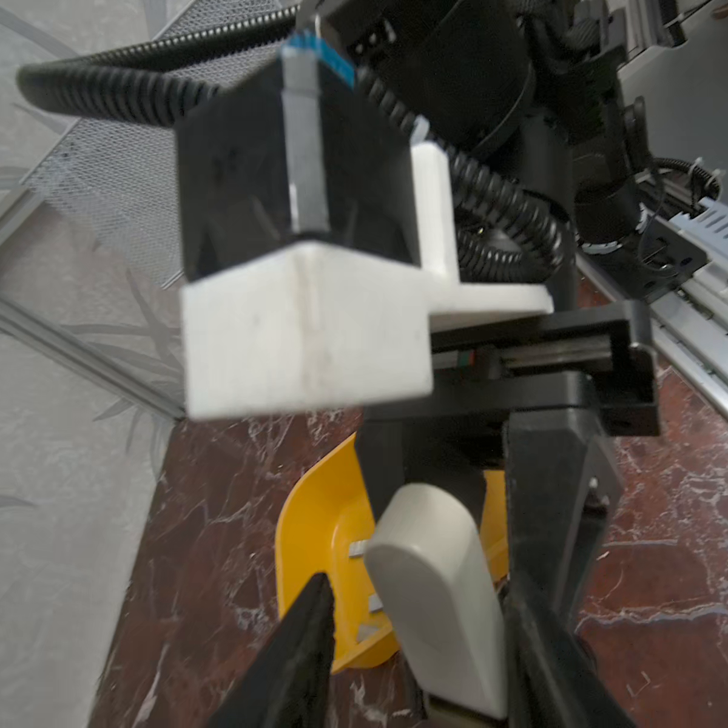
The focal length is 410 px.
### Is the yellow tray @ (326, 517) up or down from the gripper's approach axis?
down

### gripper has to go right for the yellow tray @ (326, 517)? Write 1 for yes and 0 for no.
0

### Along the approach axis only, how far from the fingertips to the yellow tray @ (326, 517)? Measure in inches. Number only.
9.5

